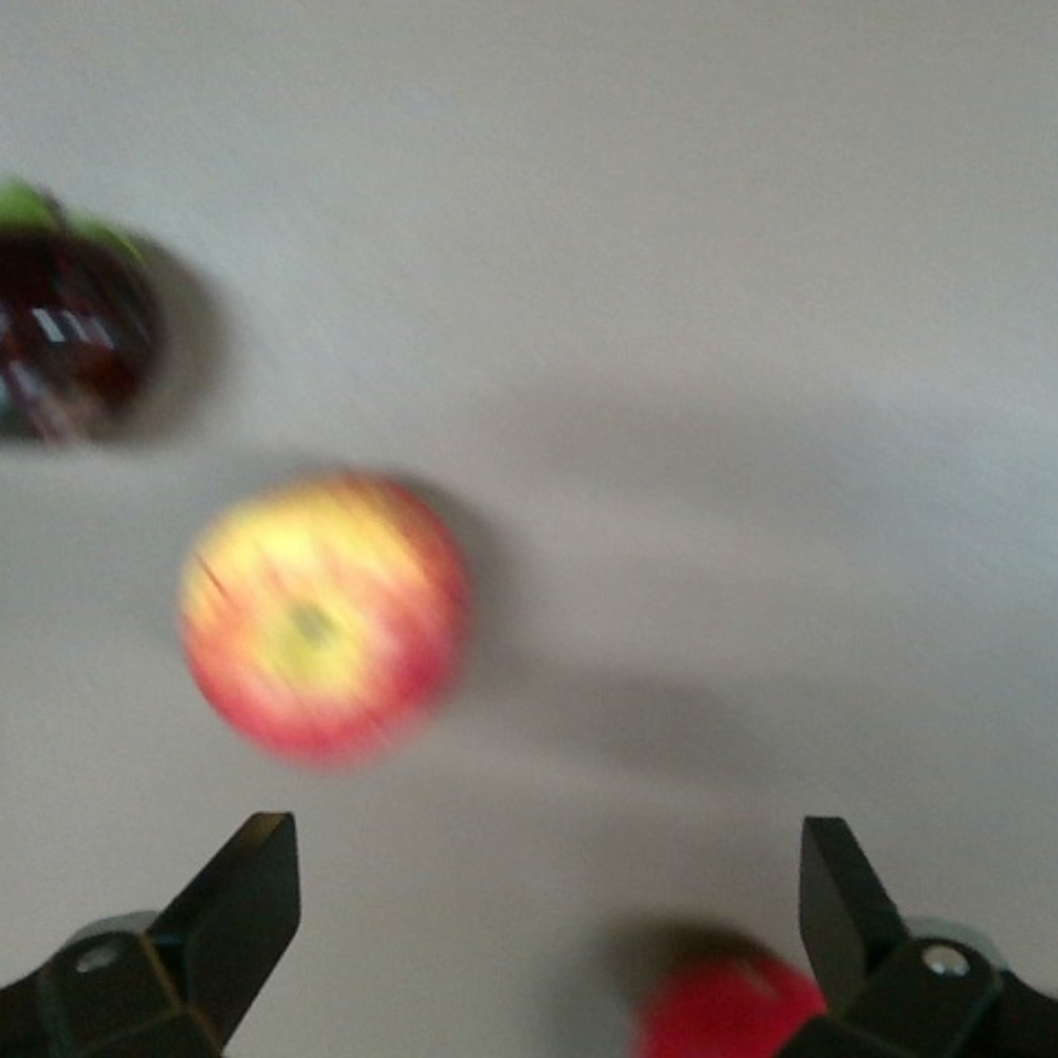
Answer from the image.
Question: Should the apple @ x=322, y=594 go left or right if it is to be horizontally centred in this photo?
Answer: right

Question: Measured against the apple, does the glossy dark fruit @ x=25, y=329 sit left or right in the frame?
Answer: left

Question: Is the width of the apple too great for fingers that open to 90 mm? Write 1 for yes and 0 for no.
Answer: 0

Question: In the picture, does the path from the apple to the glossy dark fruit @ x=25, y=329 go down or up?
Answer: up

